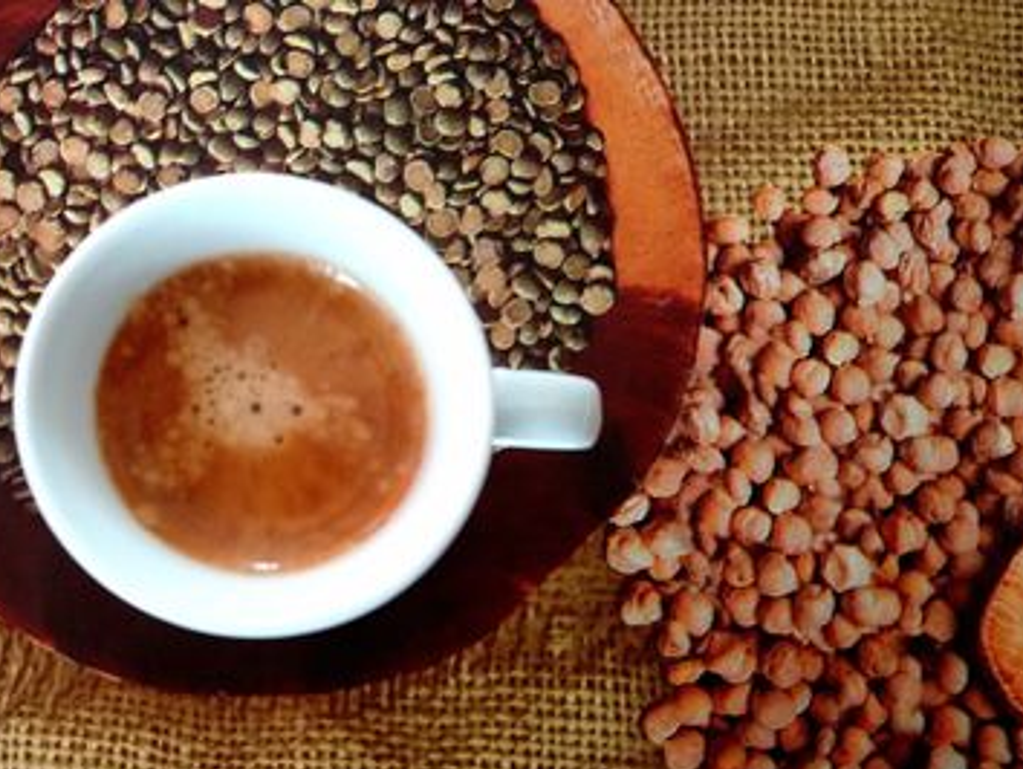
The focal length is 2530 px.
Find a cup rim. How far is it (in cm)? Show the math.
Position in the image: (287, 579)
Edges: (21, 354), (472, 504)
Size in pixels = √((472 - 21)² + (504 - 354)²) = 475 px
True size ≈ 6.6 cm
Depth = focal length · true size / size in pixels = 2530 · 6.6 / 475 = 35.2 cm
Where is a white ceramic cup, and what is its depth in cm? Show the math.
Position in the image: (391, 284)
Edges: (15, 394), (599, 411)
Size in pixels = √((599 - 15)² + (411 - 394)²) = 584 px
True size ≈ 8.3 cm
Depth = focal length · true size / size in pixels = 2530 · 8.3 / 584 = 36.0 cm
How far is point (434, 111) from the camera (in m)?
0.390
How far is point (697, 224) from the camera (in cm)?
38.6
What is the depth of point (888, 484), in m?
0.387
